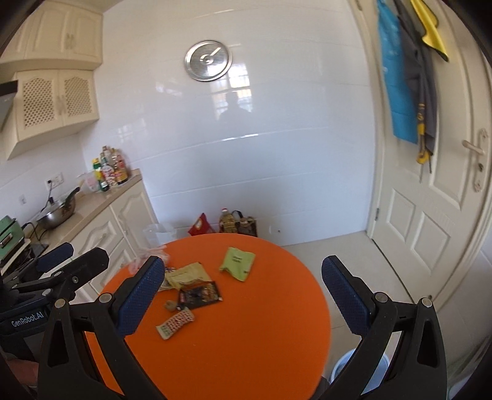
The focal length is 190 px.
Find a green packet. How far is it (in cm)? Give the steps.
Location: (238, 263)
Edge pixels: (231, 276), (243, 250)
Apparent span = √((243 - 231)² + (276 - 250)²) = 29 px
True span ≈ 6.8 cm
Distance = focal length × true span / apparent span = 190 × 6.8 / 29 = 44.6 cm
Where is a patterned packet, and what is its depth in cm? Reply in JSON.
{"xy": [175, 323], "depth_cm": 31.2}
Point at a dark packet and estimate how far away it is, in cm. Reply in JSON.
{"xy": [200, 295], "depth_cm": 37.4}
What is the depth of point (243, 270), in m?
0.420
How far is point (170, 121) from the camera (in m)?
1.127
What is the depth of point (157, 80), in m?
0.995
